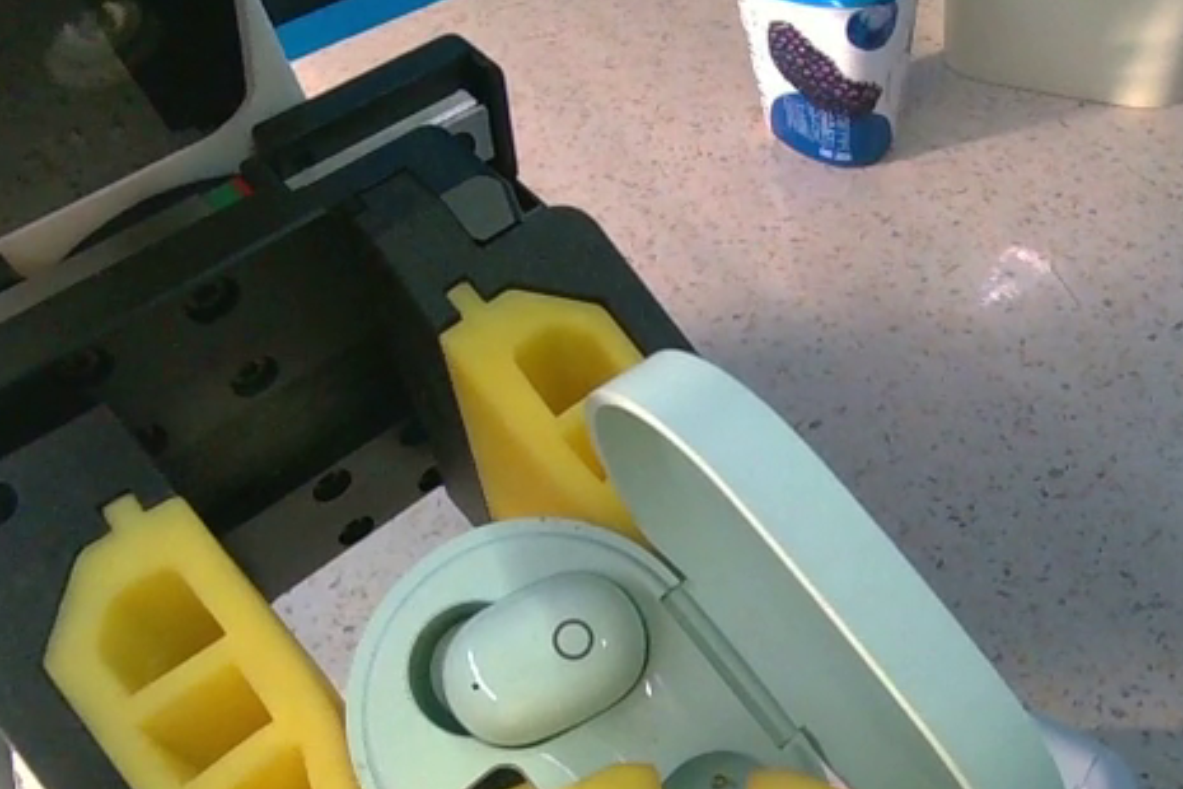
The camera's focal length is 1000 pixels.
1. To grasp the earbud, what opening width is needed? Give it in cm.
1.5 cm
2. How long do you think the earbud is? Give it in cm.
2.1 cm
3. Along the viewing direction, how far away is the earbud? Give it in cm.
9.8 cm
